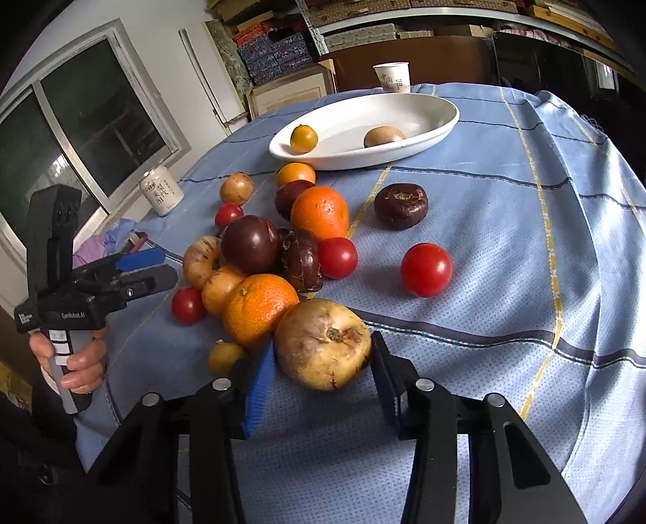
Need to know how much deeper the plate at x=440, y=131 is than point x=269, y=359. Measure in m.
0.091 meters

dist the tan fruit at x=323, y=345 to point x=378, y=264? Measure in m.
0.083 meters

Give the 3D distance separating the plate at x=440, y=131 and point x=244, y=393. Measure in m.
0.257 meters

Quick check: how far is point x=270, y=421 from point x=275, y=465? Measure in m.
0.026 meters

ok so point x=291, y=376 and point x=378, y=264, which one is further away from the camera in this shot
point x=378, y=264

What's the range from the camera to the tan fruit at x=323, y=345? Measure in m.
0.103 meters

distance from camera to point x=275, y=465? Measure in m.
0.095 meters

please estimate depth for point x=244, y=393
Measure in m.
0.074 meters

